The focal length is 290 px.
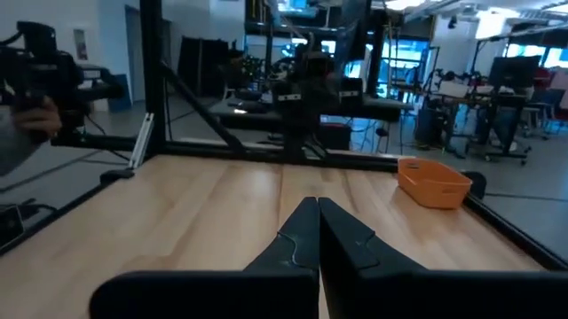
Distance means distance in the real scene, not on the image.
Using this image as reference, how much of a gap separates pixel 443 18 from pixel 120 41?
19.308ft

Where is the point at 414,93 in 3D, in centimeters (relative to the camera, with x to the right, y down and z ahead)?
(222.6, -118.3, 499.6)

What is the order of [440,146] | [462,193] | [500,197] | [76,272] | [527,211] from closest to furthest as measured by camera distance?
1. [76,272]
2. [462,193]
3. [527,211]
4. [500,197]
5. [440,146]

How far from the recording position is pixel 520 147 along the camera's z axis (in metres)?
4.642

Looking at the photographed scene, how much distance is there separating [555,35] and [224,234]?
6.805 meters

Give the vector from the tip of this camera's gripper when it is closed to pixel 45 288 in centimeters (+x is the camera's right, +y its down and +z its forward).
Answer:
(-26.9, 11.8, 19.7)

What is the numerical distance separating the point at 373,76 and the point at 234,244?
48.15 inches

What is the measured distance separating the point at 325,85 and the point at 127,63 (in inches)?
231.30

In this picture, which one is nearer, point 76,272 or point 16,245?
point 76,272

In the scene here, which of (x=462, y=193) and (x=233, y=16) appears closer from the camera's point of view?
(x=462, y=193)

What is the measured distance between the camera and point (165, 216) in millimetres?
462

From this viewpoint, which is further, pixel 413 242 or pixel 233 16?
pixel 233 16

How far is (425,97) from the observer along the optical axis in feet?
16.021

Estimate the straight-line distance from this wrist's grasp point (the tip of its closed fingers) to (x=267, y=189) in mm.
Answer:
492

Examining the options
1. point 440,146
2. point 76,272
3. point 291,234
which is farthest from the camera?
point 440,146

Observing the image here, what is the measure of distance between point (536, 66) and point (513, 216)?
2.480 meters

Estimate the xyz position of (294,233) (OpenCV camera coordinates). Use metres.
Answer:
(0.002, 0.019, 0.075)

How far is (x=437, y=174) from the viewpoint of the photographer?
66.9 centimetres

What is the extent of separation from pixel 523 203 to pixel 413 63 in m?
3.197

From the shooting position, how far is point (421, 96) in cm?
502.9

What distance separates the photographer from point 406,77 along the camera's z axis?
5182mm

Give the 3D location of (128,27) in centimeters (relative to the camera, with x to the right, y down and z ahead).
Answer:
(-290.7, -246.6, 523.6)

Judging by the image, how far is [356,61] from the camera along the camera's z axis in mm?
1098

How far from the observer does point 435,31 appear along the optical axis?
17.224 ft

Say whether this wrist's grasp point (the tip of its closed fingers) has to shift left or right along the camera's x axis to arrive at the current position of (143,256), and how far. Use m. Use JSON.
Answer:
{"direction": "left", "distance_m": 0.194}

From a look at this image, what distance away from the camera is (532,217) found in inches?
98.40

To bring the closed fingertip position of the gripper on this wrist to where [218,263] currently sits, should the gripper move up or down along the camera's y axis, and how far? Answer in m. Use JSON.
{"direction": "down", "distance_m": 0.112}
